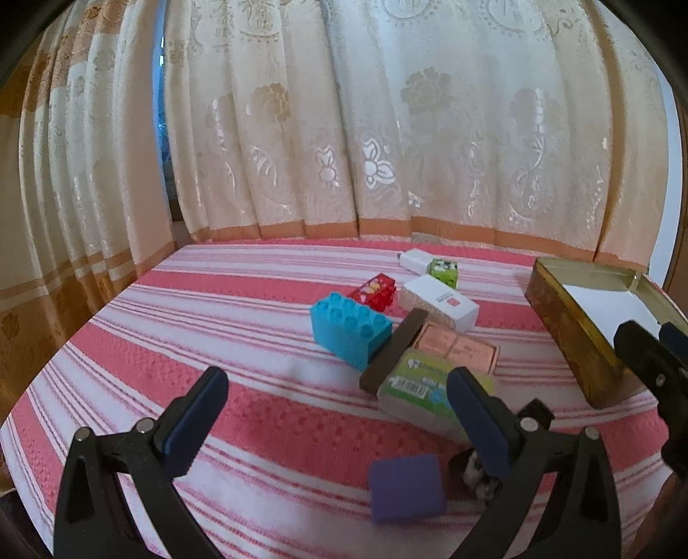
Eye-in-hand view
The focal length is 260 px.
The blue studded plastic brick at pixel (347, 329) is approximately 0.064 m in width.
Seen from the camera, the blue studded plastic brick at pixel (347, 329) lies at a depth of 0.197 m.
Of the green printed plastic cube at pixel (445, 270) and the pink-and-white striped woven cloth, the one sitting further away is the green printed plastic cube.
